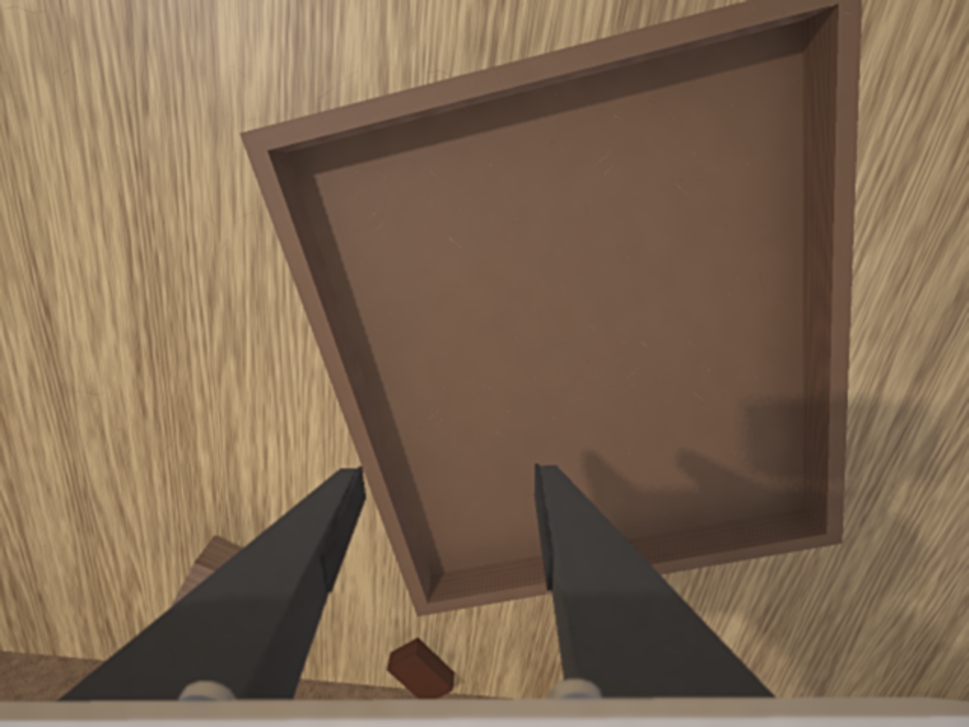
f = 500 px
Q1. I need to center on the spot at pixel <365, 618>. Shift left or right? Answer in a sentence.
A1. To line up with the spot at pixel <365, 618>, the gripper must shift left.

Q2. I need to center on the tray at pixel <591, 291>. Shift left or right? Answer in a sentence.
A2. To line up with the tray, the gripper must shift right.

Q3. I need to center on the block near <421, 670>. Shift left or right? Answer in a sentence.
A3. To line up with the block near <421, 670>, the gripper must shift left.

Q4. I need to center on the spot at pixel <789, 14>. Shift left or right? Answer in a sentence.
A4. To line up with the spot at pixel <789, 14>, the gripper must shift right.

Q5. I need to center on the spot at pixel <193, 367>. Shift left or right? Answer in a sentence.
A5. To line up with the spot at pixel <193, 367>, the gripper must shift left.

